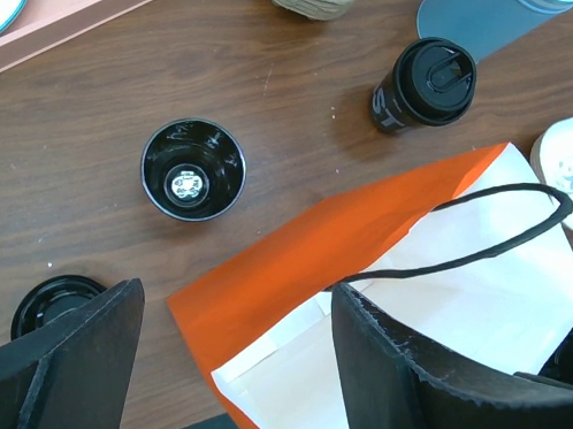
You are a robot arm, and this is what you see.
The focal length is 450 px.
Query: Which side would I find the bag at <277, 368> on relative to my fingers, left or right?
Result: right
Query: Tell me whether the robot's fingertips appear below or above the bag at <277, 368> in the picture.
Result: Above
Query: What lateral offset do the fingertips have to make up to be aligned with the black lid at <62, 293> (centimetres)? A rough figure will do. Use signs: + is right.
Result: -17
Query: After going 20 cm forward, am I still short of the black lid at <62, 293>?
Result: Nope
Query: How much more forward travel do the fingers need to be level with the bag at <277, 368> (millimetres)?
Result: 6
